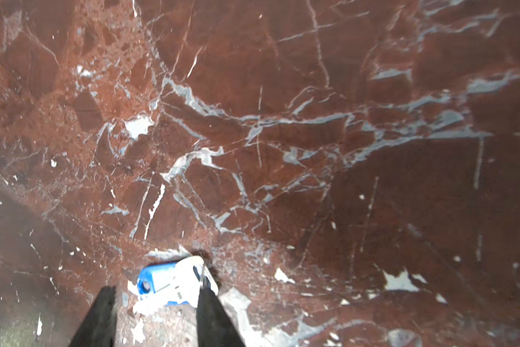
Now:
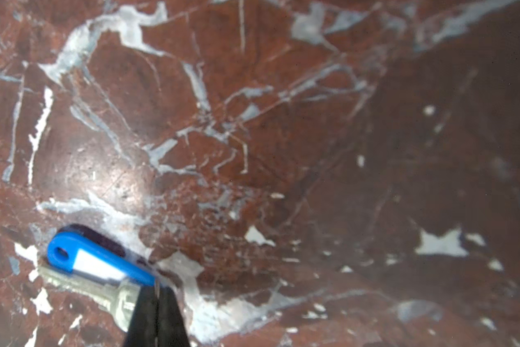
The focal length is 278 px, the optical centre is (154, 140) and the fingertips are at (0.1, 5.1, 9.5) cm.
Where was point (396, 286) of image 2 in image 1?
[382, 317]
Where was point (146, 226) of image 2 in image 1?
[212, 268]
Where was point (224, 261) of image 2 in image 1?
[264, 295]
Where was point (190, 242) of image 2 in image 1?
[240, 280]
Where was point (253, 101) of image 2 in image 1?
[269, 192]
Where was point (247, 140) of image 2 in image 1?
[268, 213]
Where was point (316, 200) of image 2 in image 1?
[314, 250]
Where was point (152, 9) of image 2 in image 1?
[216, 149]
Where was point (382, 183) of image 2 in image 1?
[350, 239]
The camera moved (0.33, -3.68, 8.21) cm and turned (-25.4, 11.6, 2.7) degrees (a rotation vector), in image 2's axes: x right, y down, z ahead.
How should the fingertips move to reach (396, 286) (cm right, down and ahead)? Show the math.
Same point in image 1: (382, 317)
Lens distortion: small
With the camera's turn undone = (382, 317) rotated by (25.4, -11.6, -2.7) degrees = (281, 157)
Parallax in y = 157 − 286 = -129 px
Pixels from centre = 157 − 140 = 17 px
Depth = (focal length × move down − pixels from centre × move ahead) / parallax = (278 × (-3.68) − 17 × 8.21) / (-129) = (-1023.04 − 139.57) / (-129) = -1162.61 / (-129) = 9.0 cm
Right of the camera ≈ 7.9 cm
Down from the camera ≈ 4.4 cm
From the fingertips = (right, down, depth) − fingertips = (7.9, 4.4, 9.0) − (0.1, 5.1, 9.5) = (7.8, -0.7, -0.5) cm
Would the fingertips close on that exact spot? no
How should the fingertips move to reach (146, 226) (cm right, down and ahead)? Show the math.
Same point in image 1: (212, 268)
Lens distortion: small
With the camera's turn undone = (212, 268) rotated by (25.4, -11.6, -2.7) degrees = (154, 134)
Parallax in y = 134 − 226 = -92 px
Pixels from centre = 134 − 140 = -6 px
Depth = (focal length × move down − pixels from centre × move ahead) / parallax = (278 × (-3.68) − (-6) × 8.21) / (-92) = (-1023.04 − (-49.26)) / (-92) = -973.78 / (-92) = 10.6 cm
Right of the camera ≈ -0.3 cm
Down from the camera ≈ 3.1 cm
From the fingertips = (right, down, depth) − fingertips = (-0.3, 3.1, 10.6) − (0.1, 5.1, 9.5) = (-0.4, -2.0, 1.1) cm
Would the fingertips close on that exact spot? no
